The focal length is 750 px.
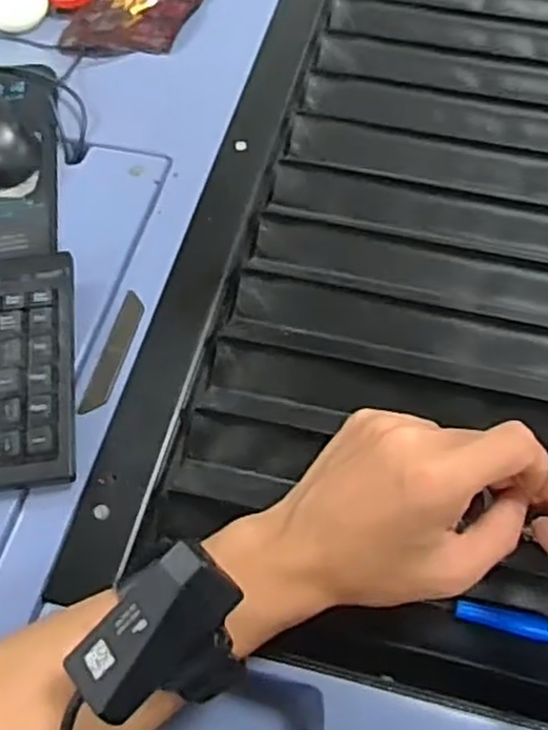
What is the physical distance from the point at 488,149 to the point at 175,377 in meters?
0.274

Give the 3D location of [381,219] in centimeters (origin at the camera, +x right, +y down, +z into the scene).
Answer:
(7.4, -10.1, 51.6)

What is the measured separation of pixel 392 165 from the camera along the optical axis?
1.768 feet

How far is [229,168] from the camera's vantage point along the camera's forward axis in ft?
1.737

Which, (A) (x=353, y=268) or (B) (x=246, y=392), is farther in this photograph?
(A) (x=353, y=268)

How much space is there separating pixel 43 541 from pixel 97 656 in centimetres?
12.3

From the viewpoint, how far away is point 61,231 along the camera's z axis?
1.643 feet

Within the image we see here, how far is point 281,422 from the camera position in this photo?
42.7 centimetres

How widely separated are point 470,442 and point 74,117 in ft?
1.305

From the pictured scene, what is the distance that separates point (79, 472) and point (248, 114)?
0.299 meters

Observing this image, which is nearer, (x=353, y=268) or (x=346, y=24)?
(x=353, y=268)

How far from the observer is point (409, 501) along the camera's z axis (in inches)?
12.18

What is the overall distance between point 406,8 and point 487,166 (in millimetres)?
185

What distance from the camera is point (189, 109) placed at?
56.2 centimetres

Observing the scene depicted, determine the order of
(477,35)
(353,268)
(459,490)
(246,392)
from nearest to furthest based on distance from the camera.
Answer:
(459,490) < (246,392) < (353,268) < (477,35)

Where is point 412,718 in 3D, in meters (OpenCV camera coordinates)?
(0.065, 0.165, 0.350)

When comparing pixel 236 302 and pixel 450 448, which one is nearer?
pixel 450 448

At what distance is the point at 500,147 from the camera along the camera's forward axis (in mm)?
524

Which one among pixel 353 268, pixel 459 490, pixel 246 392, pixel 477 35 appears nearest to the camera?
pixel 459 490

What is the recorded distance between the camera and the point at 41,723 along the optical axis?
31.0cm

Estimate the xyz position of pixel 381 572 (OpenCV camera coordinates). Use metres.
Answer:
(0.046, 0.089, 0.321)

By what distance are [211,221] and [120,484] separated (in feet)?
0.634

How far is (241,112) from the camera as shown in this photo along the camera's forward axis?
0.557 metres
